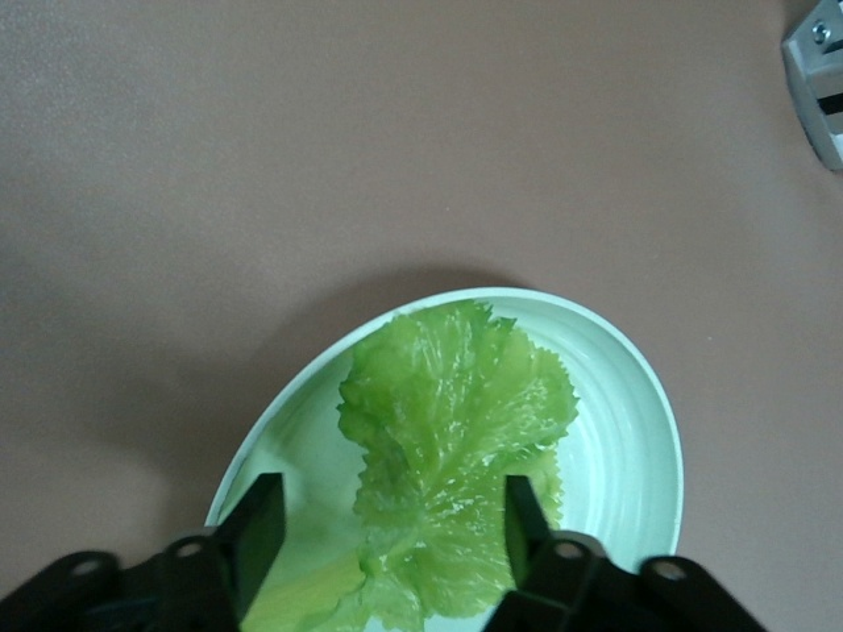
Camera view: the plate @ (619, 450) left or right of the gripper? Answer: Pretty sure it's right.
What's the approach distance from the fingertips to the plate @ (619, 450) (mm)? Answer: 62 mm ahead.
